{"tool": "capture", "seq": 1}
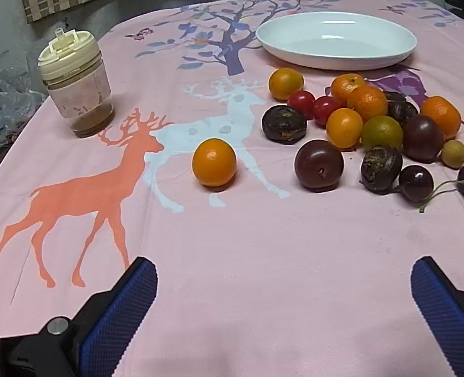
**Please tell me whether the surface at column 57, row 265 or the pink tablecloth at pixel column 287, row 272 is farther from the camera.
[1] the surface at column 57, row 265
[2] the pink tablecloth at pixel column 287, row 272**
1

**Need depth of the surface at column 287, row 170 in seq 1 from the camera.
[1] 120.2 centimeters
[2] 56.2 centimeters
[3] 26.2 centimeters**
3

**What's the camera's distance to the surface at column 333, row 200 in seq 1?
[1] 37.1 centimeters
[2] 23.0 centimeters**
2

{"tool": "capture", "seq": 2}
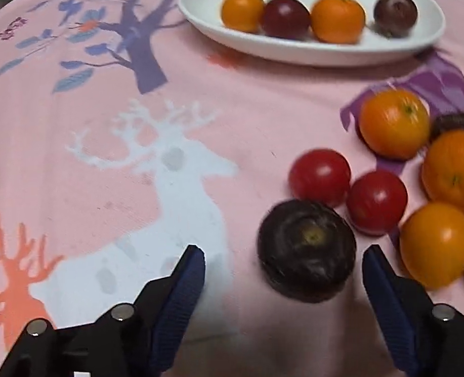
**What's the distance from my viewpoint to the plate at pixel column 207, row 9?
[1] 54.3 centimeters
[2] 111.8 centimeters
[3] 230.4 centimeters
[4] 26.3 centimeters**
4

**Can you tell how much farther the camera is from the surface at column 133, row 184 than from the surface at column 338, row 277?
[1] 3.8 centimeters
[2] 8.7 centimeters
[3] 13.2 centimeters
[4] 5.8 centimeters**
4

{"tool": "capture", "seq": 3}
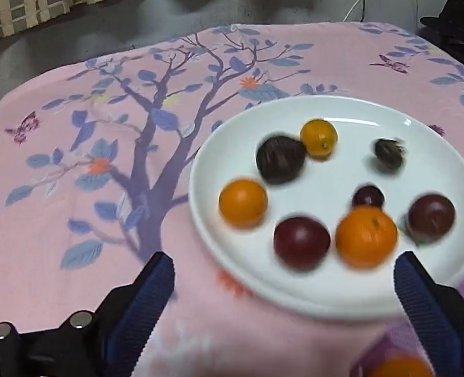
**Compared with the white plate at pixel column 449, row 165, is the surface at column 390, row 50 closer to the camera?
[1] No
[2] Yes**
1

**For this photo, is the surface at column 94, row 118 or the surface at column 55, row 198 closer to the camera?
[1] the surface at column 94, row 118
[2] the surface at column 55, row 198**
2

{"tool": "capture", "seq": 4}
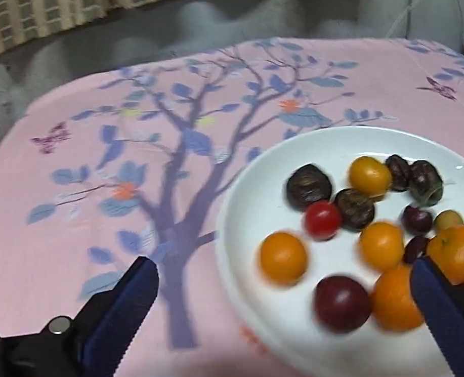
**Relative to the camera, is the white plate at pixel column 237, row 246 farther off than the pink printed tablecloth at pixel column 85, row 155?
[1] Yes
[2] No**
2

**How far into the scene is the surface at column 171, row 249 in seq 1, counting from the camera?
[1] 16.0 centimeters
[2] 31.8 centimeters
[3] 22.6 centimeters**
3

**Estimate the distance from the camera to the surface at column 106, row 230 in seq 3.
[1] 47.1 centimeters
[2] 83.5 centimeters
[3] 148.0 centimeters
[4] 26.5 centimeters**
4

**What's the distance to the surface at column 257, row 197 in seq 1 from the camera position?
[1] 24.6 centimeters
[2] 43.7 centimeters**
1

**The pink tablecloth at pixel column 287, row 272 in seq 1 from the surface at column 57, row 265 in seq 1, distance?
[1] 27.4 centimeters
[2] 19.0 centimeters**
2

